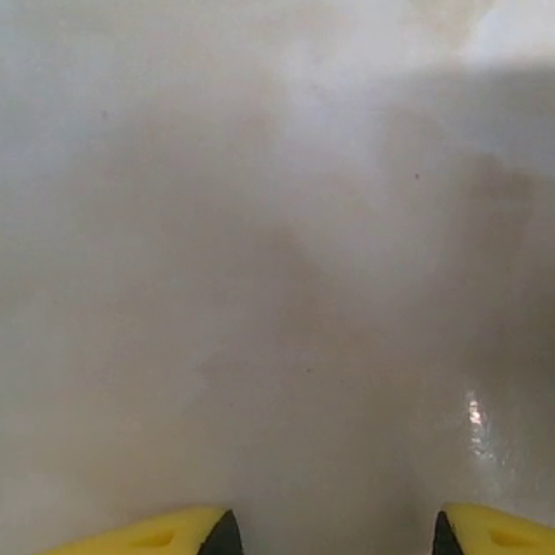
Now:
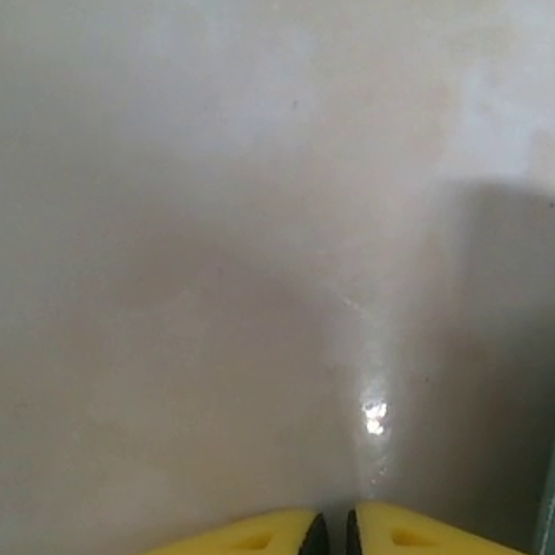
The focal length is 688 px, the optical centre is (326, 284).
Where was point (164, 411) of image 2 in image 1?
[37, 418]
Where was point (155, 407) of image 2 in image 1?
[28, 415]
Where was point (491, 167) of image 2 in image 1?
[335, 147]
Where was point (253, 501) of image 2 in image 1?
[146, 500]
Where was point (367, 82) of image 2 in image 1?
[177, 81]
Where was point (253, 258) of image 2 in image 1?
[94, 266]
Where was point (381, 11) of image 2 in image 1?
[176, 9]
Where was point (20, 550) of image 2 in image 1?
out of view
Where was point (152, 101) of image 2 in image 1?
out of view
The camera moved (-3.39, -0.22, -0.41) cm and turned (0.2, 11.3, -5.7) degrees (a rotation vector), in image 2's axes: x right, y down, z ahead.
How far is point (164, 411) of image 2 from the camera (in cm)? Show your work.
Match in image 1: (37, 418)
Lens distortion: small
Without the rotation = (37, 418) rotated by (-0.2, -11.3, 5.7) degrees = (-154, 396)
Disparity in x = -154 − 164 = -318 px
Pixels from centre = -154 − 326 = -480 px
Depth = (focal length × move right − pixels from centre × move ahead) / disparity = (688 × (-3.39) − (-480) × (-0.41)) / (-318) = (-2332.32 − 196.8) / (-318) = -2529.12 / (-318) = 8.0 cm
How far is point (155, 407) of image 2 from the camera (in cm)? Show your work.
Match in image 1: (28, 415)
Lens distortion: small
Without the rotation = (28, 415) rotated by (-0.2, -11.3, 5.7) degrees = (-165, 392)
Disparity in x = -165 − 155 = -320 px
Pixels from centre = -165 − 326 = -491 px
Depth = (focal length × move right − pixels from centre × move ahead) / disparity = (688 × (-3.39) − (-491) × (-0.41)) / (-320) = (-2332.32 − 201.31) / (-320) = -2533.63 / (-320) = 7.9 cm
